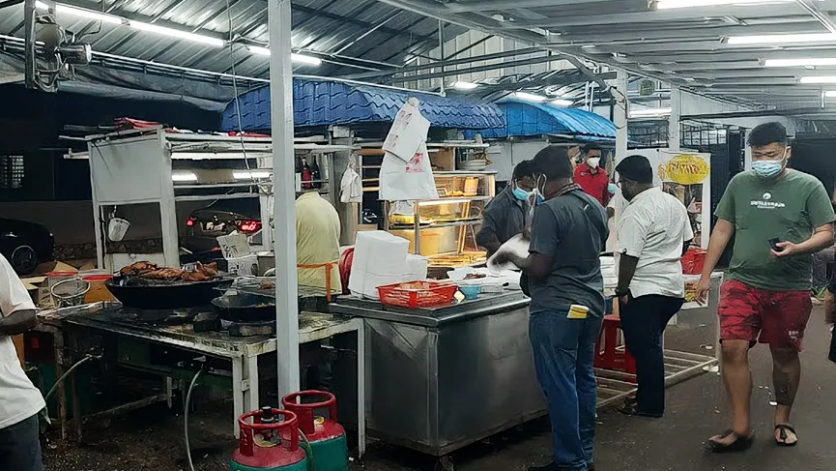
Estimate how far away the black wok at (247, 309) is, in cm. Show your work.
Edges: (213, 306), (275, 306)
Physical size: about 34.7 cm
Size in pixels = 275 - 213 = 62 px
Focal length: about 780 px
Distance = focal length * physical size / size in pixels = 780 * 34.7 / 62 = 436.5 cm
